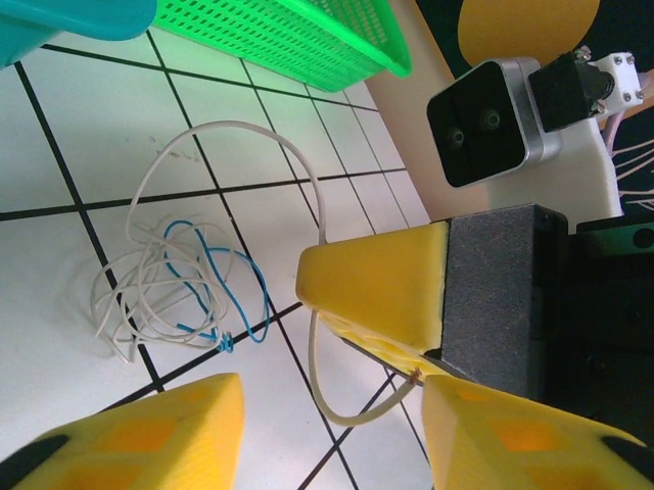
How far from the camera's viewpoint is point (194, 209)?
10.53 inches

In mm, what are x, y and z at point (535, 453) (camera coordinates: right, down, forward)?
(32, 31, 60)

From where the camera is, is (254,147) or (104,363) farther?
(254,147)

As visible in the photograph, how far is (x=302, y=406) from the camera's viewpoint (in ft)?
0.90

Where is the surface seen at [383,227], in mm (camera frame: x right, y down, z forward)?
(70, -24, 480)

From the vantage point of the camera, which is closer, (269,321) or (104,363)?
(104,363)

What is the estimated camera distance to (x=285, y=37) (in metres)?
0.34

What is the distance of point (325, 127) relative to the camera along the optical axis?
0.46 metres

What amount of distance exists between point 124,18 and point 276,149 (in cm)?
23.2

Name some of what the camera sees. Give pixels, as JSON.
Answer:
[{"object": "cables", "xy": [153, 297]}]

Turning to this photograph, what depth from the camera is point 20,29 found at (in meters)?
0.14

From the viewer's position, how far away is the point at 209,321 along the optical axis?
241 millimetres

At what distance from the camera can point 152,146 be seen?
261 millimetres

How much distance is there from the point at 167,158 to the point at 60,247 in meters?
0.10

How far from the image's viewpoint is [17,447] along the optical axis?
15.5 cm

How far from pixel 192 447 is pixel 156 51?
311 mm

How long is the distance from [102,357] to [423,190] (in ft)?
1.88

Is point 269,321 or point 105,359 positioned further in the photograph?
point 269,321
